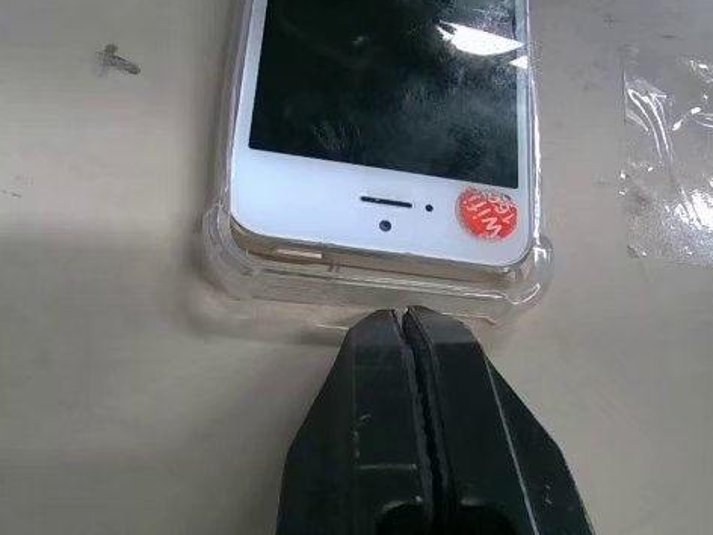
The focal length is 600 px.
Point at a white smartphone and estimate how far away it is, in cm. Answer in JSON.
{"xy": [384, 133], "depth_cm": 10.5}
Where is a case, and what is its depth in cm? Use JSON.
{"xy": [260, 287], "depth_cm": 10.0}
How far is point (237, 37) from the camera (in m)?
0.113
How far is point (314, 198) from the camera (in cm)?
9.9
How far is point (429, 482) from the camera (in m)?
0.062
